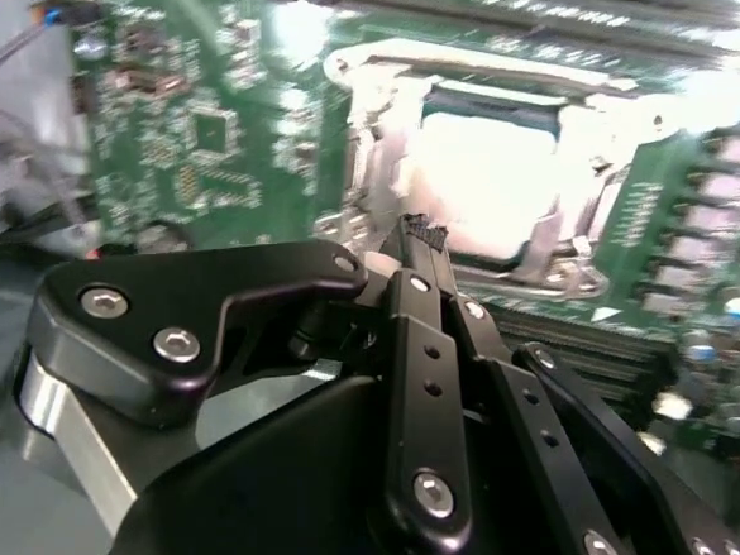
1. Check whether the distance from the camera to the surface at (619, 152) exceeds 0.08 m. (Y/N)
Y.
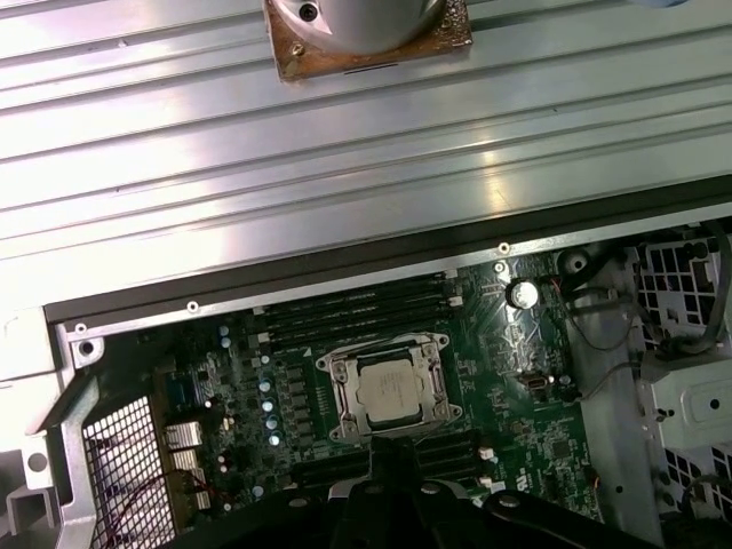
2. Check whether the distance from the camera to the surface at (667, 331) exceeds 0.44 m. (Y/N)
N.
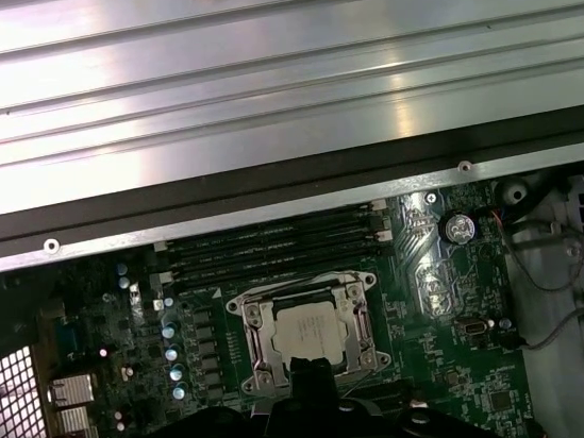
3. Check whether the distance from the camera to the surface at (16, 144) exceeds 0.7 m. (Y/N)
N.
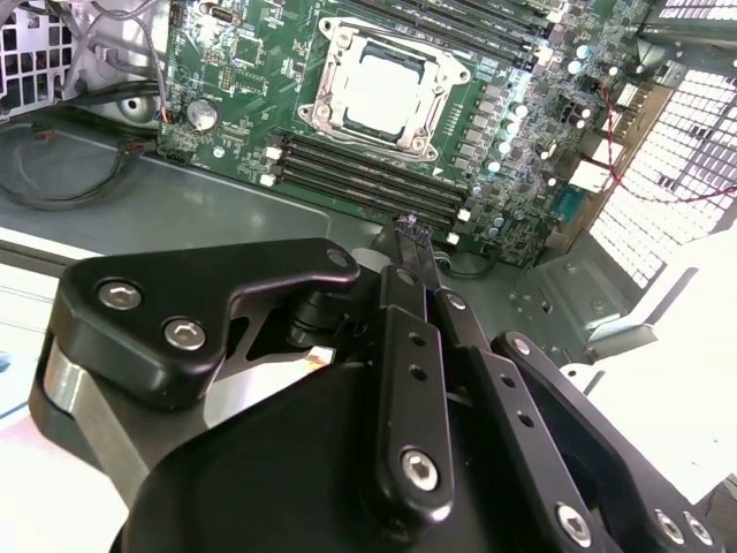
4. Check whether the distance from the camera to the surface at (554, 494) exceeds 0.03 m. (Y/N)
Y.
